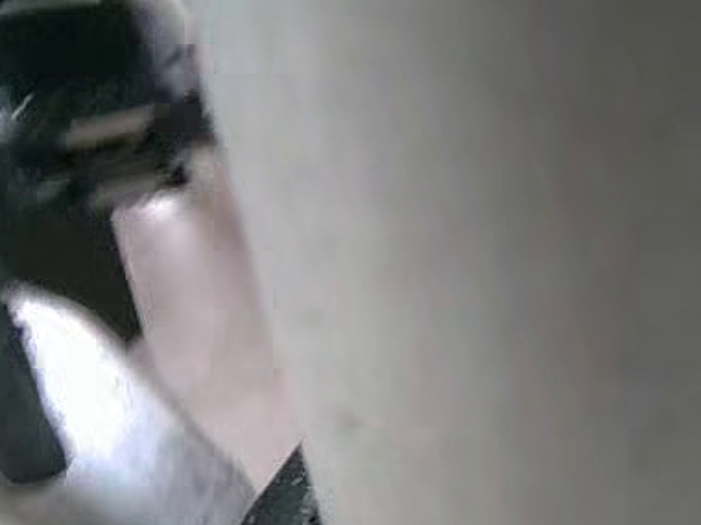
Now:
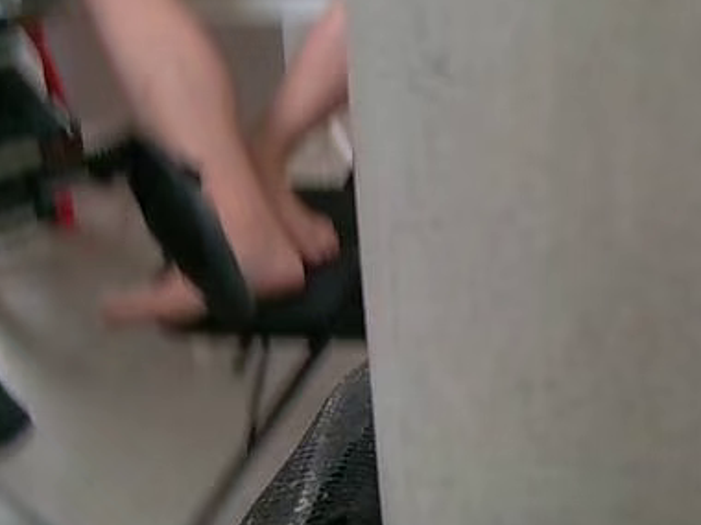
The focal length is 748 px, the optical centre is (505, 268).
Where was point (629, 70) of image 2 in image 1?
out of view
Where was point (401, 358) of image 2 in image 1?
moved
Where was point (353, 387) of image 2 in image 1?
on the gripper
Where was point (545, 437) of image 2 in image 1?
out of view
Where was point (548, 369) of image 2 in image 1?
out of view
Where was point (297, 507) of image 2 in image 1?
on the gripper
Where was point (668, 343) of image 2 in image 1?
out of view
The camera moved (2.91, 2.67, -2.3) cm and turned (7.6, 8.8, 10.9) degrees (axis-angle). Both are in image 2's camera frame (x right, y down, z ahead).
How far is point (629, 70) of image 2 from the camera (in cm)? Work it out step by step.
Same point in image 1: out of view, so can't triangulate
Estimated depth ≈ 5.4 cm
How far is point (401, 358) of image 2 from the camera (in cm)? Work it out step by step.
Same point in image 1: it moved, so can't triangulate
Estimated depth ≈ 5.7 cm
